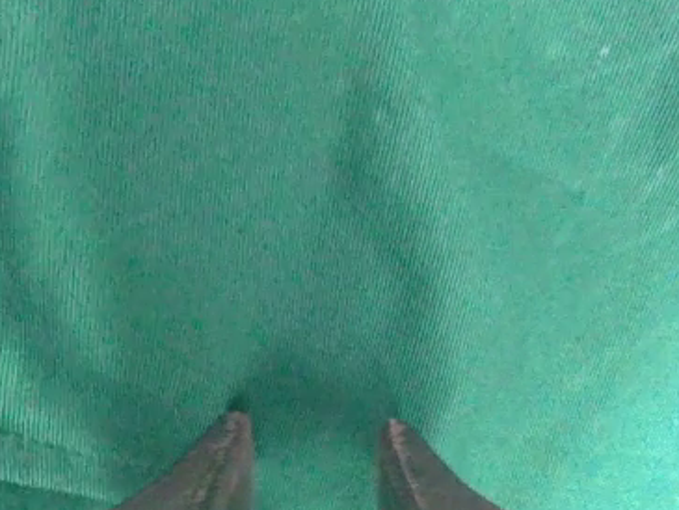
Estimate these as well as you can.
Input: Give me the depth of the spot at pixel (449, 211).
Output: Somewhere near 142 mm.
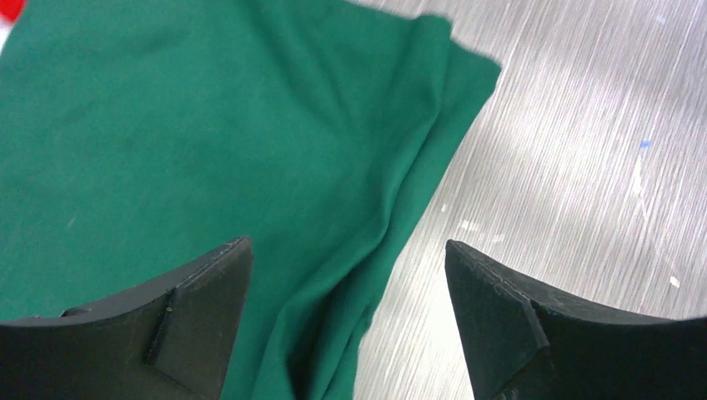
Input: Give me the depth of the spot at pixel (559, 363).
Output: Somewhere near 67 mm.
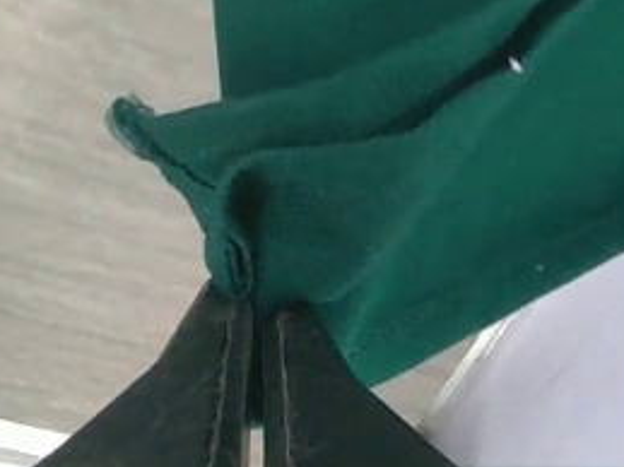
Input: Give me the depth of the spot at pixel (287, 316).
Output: Somewhere near 124 mm.
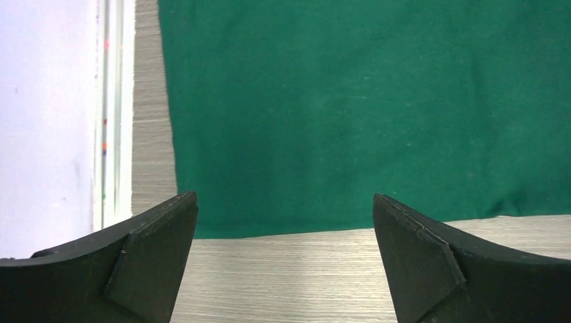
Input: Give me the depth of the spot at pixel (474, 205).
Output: Somewhere near 276 mm.
